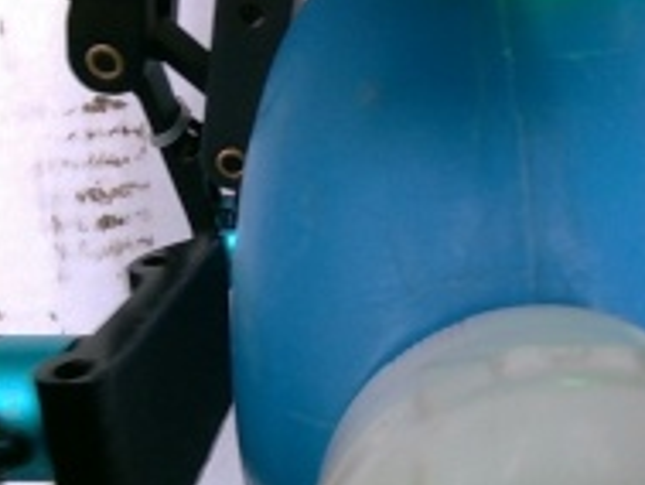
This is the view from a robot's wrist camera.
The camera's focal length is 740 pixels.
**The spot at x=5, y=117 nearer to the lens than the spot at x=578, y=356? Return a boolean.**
false

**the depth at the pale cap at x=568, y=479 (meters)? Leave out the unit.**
0.050

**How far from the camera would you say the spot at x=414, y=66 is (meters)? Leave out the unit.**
0.071

